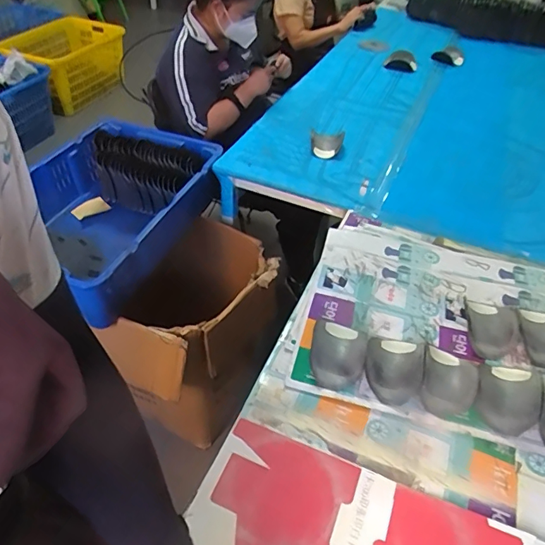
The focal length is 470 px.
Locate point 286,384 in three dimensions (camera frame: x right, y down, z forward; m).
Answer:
(0.026, 0.204, 0.844)

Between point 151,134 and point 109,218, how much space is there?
0.311 metres

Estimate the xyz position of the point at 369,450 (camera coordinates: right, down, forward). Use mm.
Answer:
(159, 291, 760)

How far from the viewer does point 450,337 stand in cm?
96.4

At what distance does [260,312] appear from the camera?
1.873 metres

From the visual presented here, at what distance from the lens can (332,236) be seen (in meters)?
1.173

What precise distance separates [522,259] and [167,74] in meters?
1.407

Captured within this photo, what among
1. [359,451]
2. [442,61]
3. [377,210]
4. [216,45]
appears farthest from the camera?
[442,61]

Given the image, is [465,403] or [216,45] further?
[216,45]

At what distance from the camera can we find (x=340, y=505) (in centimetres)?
69.3

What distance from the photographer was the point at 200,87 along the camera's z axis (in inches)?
68.18

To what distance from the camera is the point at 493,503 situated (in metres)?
0.711

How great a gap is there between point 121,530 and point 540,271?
1071 mm

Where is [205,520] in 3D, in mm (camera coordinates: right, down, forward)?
(-94, 350, 656)

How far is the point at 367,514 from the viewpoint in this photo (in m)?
0.688

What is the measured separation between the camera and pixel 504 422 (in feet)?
2.647

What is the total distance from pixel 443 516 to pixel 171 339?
2.263ft

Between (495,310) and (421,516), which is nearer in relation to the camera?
(421,516)

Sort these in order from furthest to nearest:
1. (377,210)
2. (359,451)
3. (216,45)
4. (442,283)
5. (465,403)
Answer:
(216,45) > (377,210) > (442,283) > (465,403) > (359,451)

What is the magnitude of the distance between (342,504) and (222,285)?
2.829ft

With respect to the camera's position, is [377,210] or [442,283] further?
[377,210]

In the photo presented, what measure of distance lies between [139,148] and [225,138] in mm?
348

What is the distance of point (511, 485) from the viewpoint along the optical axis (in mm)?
735
